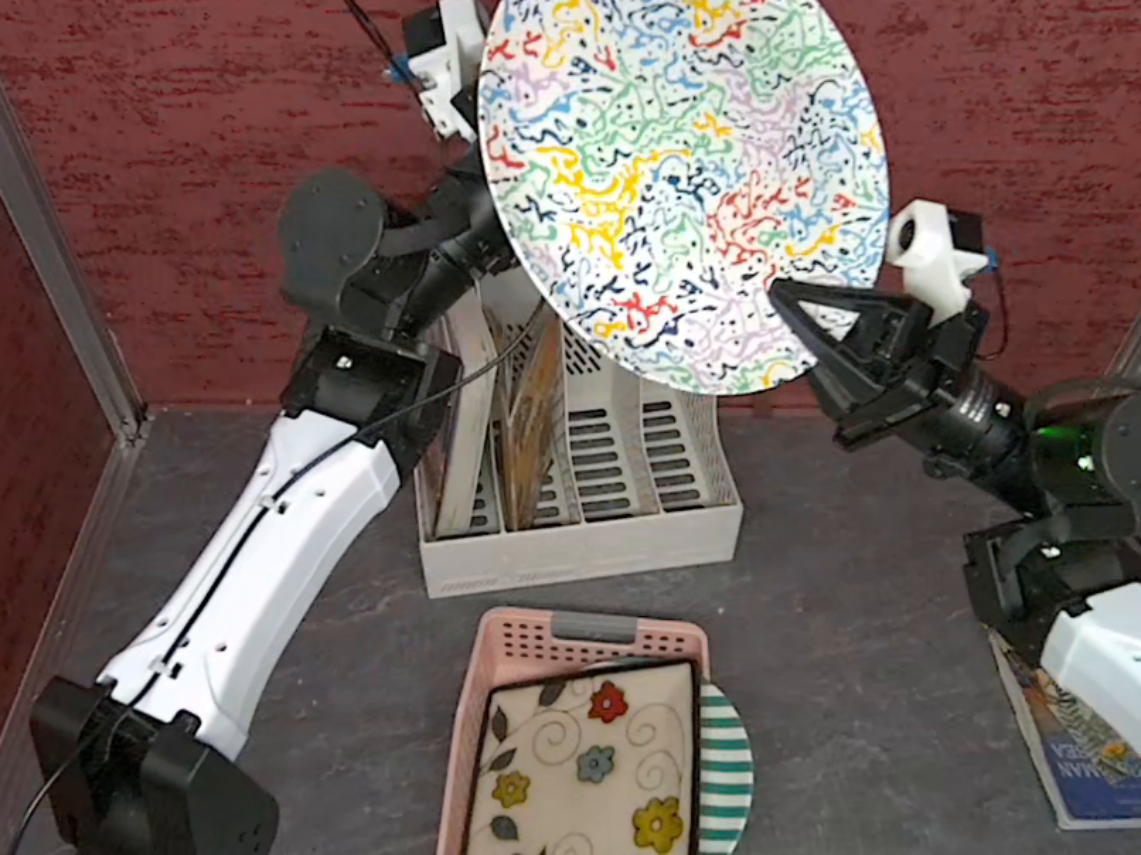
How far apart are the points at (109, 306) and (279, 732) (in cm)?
53.5
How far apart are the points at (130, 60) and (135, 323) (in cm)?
32.5
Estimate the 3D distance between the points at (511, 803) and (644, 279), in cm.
54.0
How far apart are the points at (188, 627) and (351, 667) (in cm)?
53.0
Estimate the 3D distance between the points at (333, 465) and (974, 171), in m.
0.78
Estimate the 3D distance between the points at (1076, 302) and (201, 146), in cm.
94.7
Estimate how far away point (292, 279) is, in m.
0.49
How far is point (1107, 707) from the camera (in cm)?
54.1
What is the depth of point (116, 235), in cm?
107.9
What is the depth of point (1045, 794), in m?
0.93
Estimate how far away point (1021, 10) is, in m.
0.90
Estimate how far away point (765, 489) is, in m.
1.17
